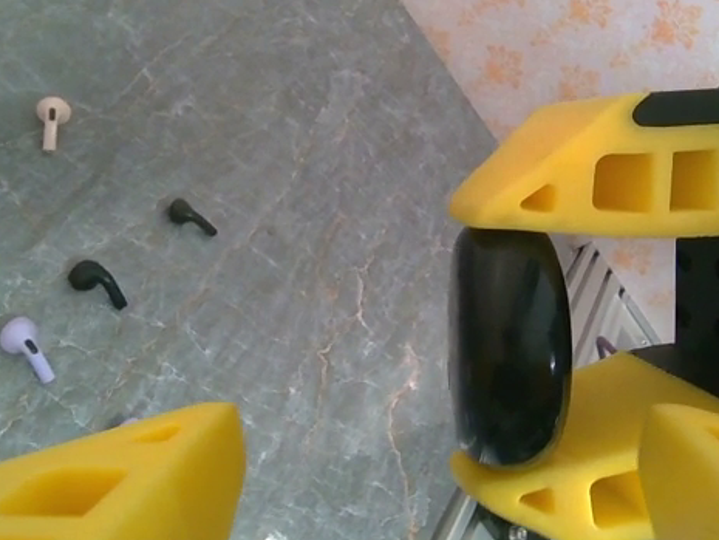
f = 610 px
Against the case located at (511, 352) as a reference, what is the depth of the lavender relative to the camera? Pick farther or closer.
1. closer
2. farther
2
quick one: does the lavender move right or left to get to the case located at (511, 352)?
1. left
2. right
2
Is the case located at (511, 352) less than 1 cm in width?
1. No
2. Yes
1
